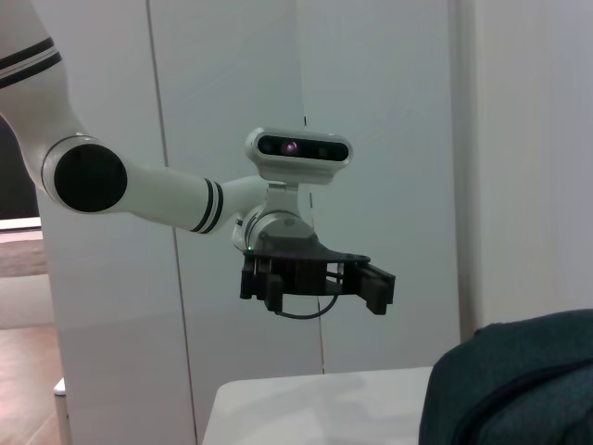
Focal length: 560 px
(1) Point [68, 48] — depth, in centimeters? Round it.
Solution: Point [68, 48] appears at a camera distance of 152 centimeters.
(2) Point [111, 332] — depth, in centimeters? Round it.
Solution: Point [111, 332] appears at a camera distance of 159 centimeters.
(3) Point [215, 44] — depth, in centimeters? Round it.
Solution: Point [215, 44] appears at a camera distance of 150 centimeters.
(4) Point [38, 339] — depth, in centimeters? Round it.
Solution: Point [38, 339] appears at a camera distance of 330 centimeters.
(5) Point [525, 308] — depth, in centimeters? Round it.
Solution: Point [525, 308] appears at a camera distance of 113 centimeters.
(6) Point [207, 349] — depth, in centimeters? Round it.
Solution: Point [207, 349] appears at a camera distance of 158 centimeters.
(7) Depth of point [474, 219] from the viewer, in centimeters? Round it.
Solution: Point [474, 219] appears at a camera distance of 140 centimeters.
(8) What is the Euclidean distance between point [38, 339] and point [68, 48], in centimeters? Round it.
Solution: Point [68, 48] lies at a distance from point [38, 339] of about 230 centimeters.
